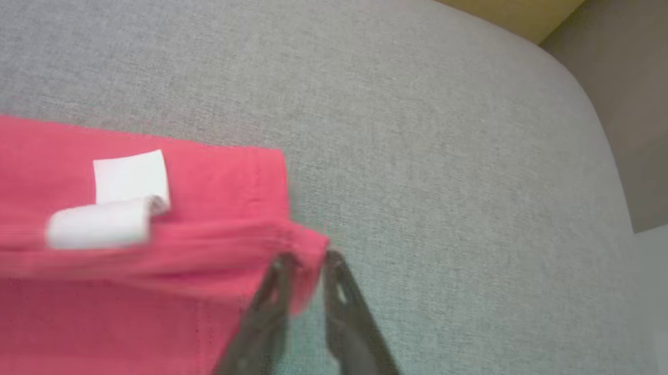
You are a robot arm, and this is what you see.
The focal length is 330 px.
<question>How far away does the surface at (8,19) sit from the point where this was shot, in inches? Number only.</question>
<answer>6.6</answer>
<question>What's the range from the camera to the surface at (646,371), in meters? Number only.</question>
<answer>0.211</answer>
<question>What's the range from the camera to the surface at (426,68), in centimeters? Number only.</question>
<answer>26.4</answer>
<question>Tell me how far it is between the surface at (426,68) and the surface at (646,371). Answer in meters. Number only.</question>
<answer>0.254</answer>
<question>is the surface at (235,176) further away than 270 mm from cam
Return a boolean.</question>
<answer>False</answer>
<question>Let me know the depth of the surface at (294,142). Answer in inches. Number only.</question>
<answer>7.5</answer>
